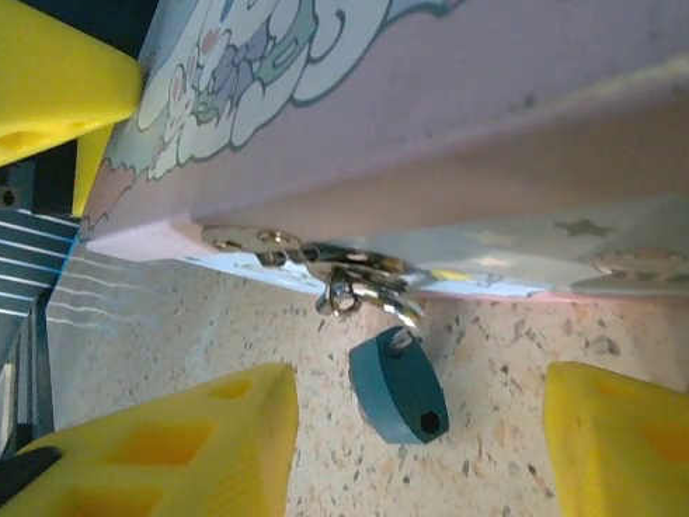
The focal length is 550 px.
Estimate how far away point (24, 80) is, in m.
0.12
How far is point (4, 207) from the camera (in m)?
0.21
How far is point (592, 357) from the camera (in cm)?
10.7
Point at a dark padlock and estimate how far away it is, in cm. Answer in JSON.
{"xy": [396, 384], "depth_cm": 12.0}
